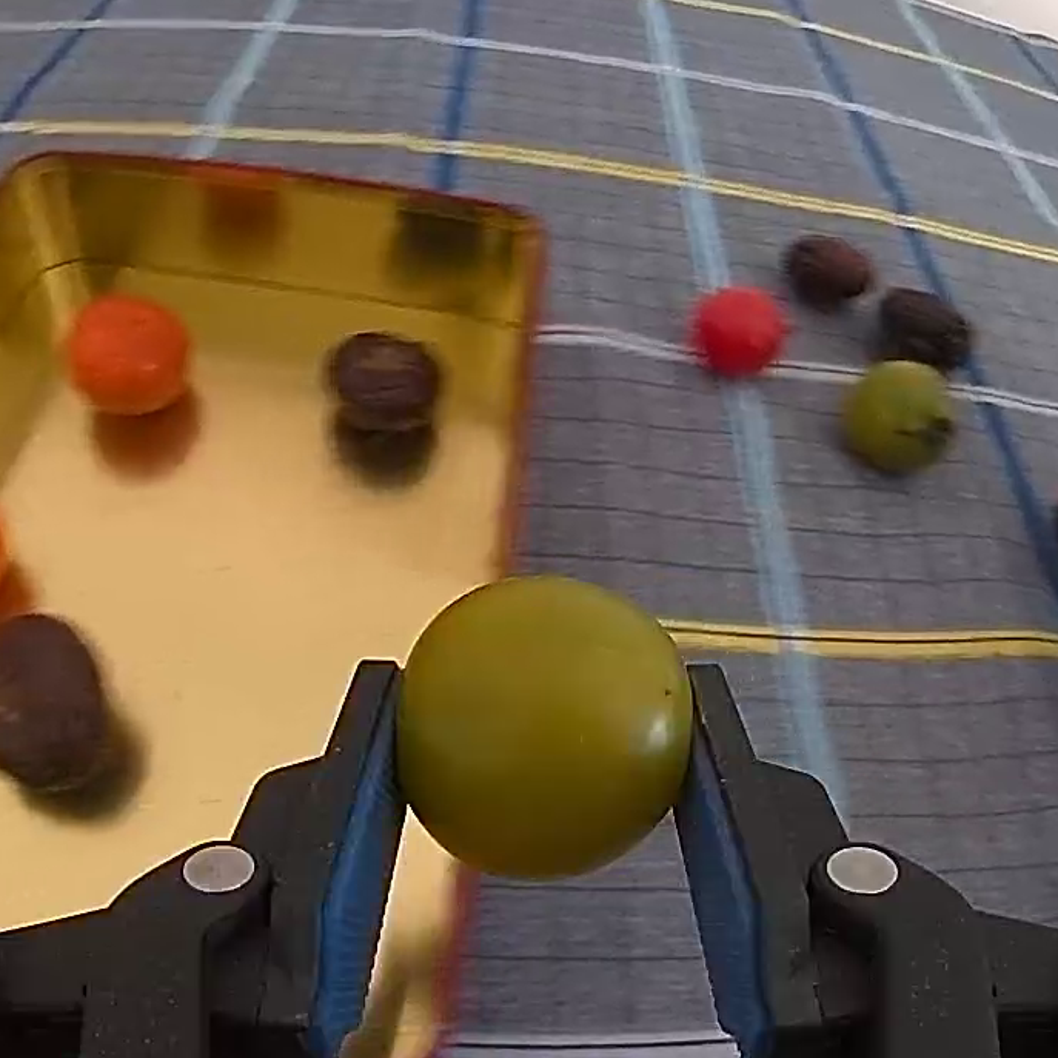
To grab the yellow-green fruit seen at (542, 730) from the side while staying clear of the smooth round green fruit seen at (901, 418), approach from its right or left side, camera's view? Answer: left
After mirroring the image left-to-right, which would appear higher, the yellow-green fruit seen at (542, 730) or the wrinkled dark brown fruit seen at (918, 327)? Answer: the wrinkled dark brown fruit
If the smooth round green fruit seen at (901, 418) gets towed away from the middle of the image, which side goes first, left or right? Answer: right
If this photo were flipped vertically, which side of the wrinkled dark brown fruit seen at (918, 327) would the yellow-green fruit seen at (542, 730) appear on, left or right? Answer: left
